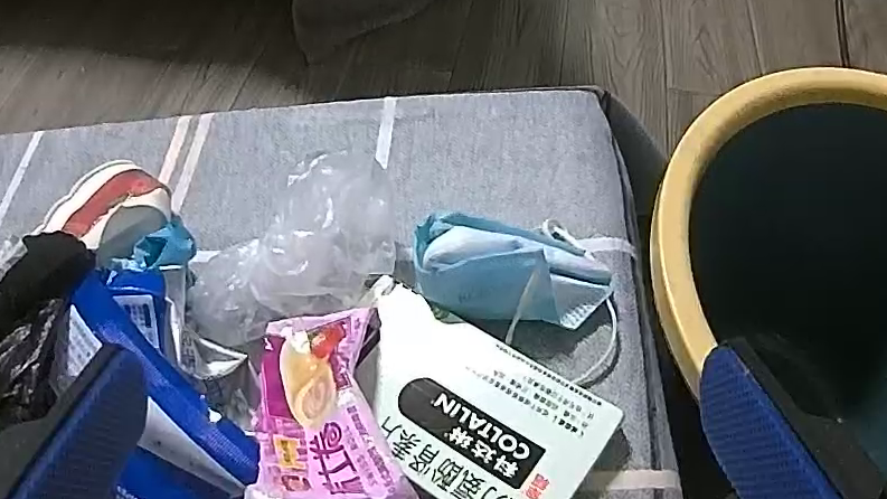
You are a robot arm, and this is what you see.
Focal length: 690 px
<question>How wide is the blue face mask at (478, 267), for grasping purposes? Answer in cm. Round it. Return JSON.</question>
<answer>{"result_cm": 4}</answer>
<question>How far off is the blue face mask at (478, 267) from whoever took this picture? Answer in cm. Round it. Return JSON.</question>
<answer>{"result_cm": 28}</answer>
